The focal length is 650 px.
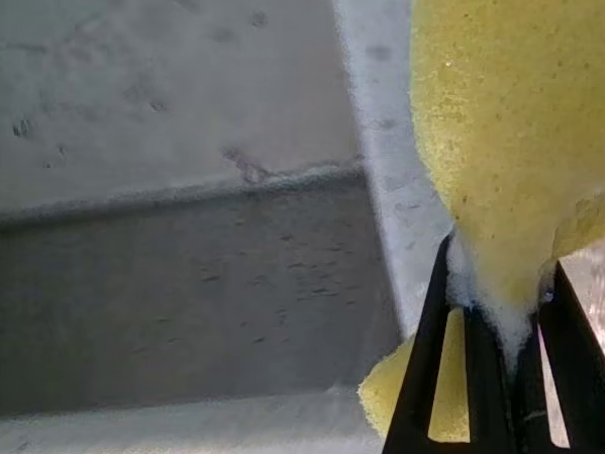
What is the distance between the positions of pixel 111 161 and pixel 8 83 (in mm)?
62

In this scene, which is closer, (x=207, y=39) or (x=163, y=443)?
(x=163, y=443)

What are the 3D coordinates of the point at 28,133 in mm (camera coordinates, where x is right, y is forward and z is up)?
(-137, 372, 46)

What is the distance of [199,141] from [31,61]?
3.54 inches

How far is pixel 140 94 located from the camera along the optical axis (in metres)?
0.355

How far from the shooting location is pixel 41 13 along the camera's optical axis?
35.8cm

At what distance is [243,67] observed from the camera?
343 millimetres

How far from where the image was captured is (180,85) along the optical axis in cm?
35.0

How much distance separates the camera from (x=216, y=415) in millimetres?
191

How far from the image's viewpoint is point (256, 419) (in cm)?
18.4

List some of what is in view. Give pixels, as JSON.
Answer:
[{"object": "sponge", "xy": [562, 81]}]

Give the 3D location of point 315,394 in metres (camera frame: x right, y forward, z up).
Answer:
(0.004, 0.187, -0.048)

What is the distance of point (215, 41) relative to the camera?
1.125 ft

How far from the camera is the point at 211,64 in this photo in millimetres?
345

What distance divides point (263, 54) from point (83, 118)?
3.88 inches
